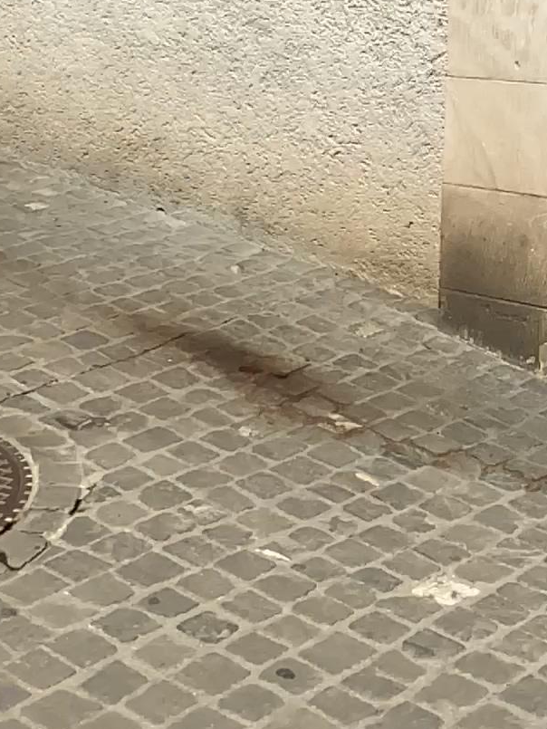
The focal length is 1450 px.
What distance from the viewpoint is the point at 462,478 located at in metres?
3.32

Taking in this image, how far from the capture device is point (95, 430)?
3424 mm

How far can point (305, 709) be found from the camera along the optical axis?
7.99 feet

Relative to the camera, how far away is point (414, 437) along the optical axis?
11.5 feet

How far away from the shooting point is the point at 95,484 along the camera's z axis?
10.4 feet

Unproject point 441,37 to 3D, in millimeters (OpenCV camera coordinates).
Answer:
(463, -904, 3930)

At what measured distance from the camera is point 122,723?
240 cm

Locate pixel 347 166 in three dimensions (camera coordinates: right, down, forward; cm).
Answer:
(22, -60, 438)

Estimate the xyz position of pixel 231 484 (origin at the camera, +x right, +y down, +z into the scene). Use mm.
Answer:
(-89, 260, 3215)

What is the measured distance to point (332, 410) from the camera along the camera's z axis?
362 centimetres

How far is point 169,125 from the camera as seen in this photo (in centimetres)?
481

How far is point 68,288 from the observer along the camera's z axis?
4253 mm
